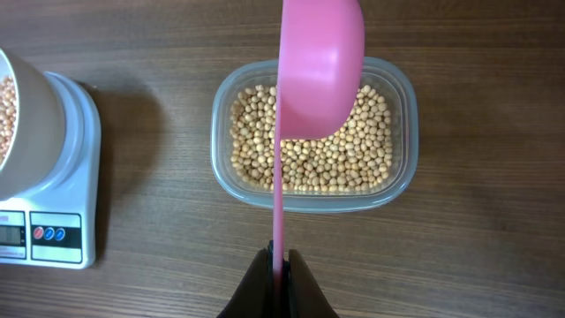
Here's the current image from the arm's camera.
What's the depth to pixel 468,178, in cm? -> 26.7cm
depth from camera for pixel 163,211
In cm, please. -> 31.4cm
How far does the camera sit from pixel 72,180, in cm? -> 30.9cm
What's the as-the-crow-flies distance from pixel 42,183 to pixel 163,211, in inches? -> 4.9in
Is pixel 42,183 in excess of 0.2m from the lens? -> Yes
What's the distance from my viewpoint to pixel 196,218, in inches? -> 12.1in
